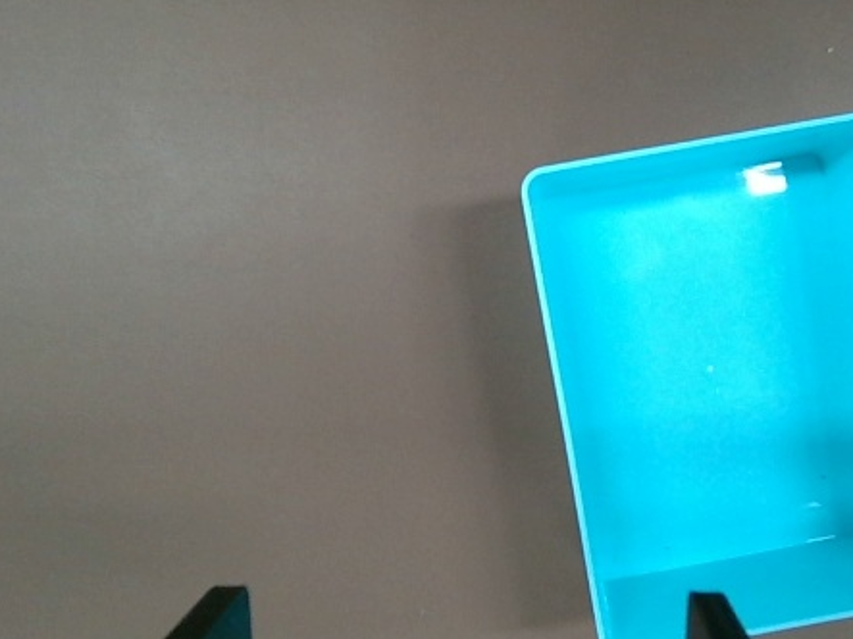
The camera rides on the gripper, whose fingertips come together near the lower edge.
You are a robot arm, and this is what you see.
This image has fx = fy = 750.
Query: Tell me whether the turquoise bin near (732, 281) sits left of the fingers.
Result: No
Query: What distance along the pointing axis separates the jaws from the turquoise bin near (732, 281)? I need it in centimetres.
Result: 40.3
